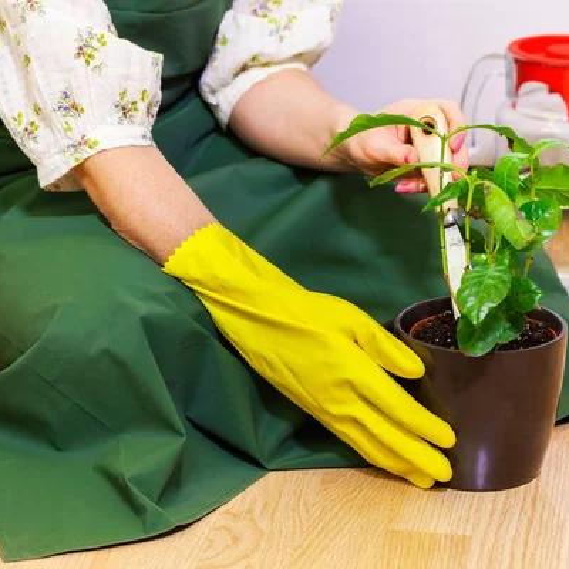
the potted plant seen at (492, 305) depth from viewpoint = 1.38 meters
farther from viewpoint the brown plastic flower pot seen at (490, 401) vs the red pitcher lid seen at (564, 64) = the red pitcher lid
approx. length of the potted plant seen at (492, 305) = 0.27 meters
